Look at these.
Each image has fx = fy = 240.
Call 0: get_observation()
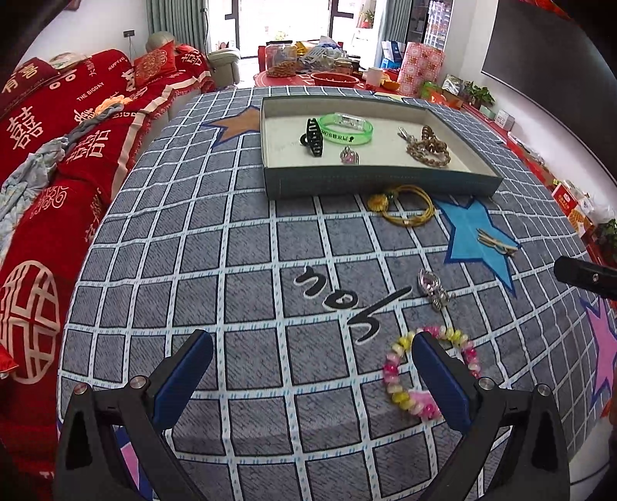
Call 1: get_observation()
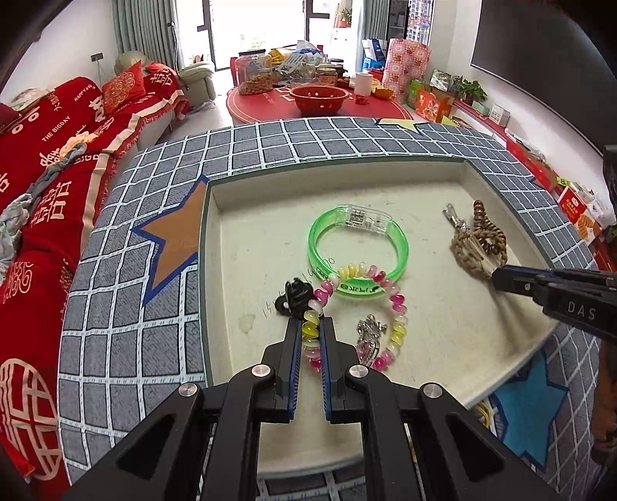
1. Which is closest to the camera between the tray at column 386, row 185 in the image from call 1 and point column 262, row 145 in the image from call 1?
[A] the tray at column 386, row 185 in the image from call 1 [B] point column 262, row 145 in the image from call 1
[A]
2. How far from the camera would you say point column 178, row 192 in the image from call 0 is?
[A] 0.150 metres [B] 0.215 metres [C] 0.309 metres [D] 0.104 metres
[B]
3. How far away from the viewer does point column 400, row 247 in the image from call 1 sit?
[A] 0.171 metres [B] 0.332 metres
[A]
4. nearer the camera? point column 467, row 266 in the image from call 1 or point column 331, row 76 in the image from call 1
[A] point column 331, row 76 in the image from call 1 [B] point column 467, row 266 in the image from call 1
[B]
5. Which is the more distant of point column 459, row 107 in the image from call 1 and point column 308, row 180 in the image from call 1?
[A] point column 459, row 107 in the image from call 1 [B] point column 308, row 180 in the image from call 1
[A]
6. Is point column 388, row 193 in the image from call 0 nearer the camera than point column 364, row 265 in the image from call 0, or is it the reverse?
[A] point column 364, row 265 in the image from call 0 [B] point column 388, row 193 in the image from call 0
[A]
